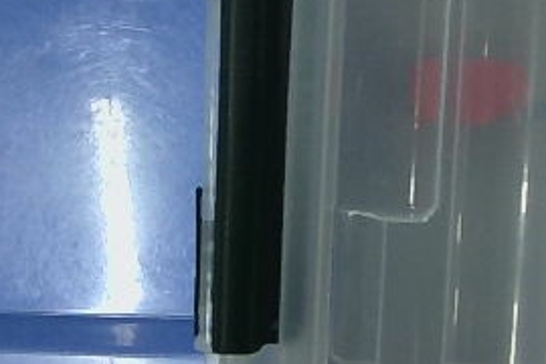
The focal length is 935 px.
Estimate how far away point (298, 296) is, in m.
0.33
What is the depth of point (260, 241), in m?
0.32
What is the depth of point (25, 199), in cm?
49.1
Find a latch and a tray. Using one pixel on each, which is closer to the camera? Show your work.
Latch: pixel (247, 89), depth ≈ 31.7 cm
Tray: pixel (6, 39), depth ≈ 48.4 cm
Compare the depths: 31.7 < 48.4
Closer: latch
